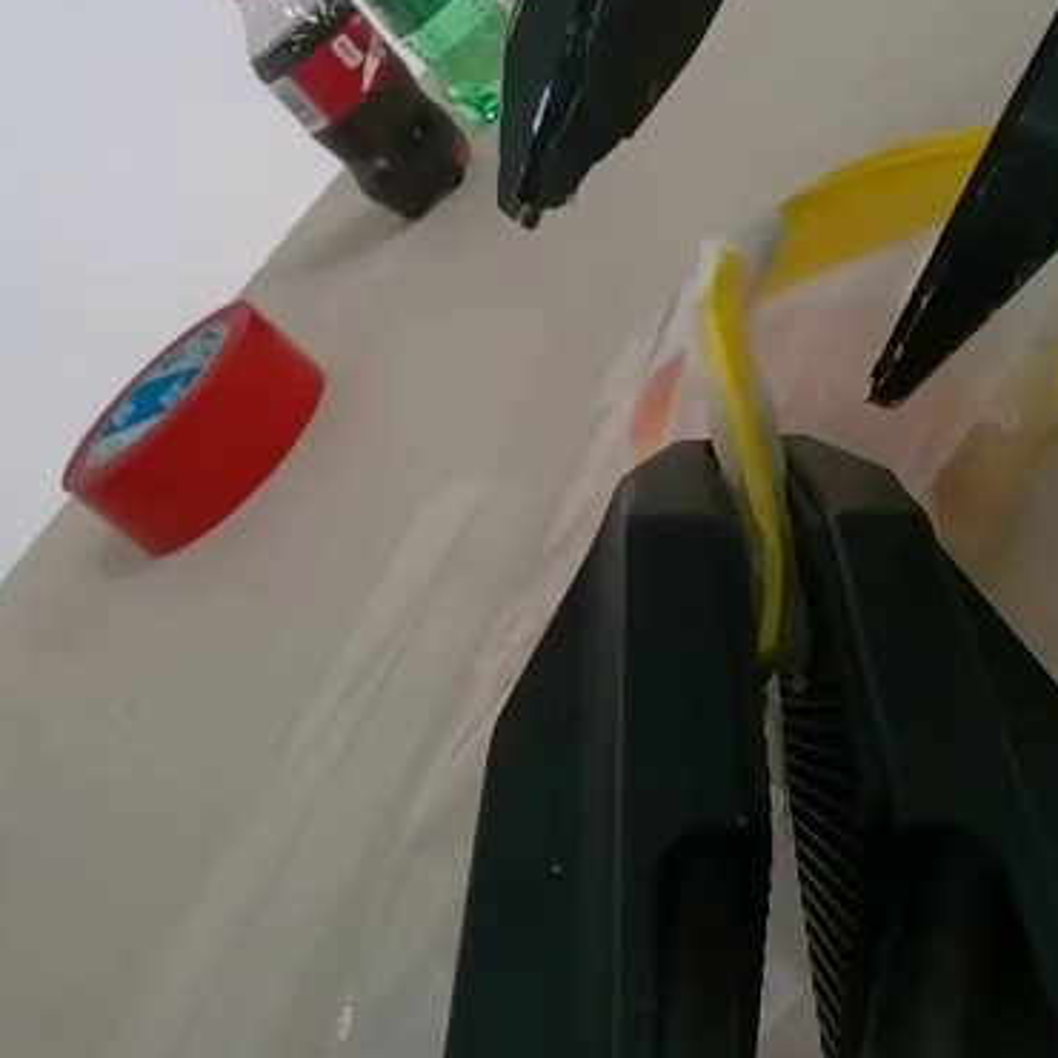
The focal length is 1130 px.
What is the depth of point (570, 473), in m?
0.31
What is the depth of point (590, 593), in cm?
7.4
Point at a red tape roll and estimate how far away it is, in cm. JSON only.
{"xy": [218, 407], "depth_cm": 46.0}
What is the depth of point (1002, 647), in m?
0.07
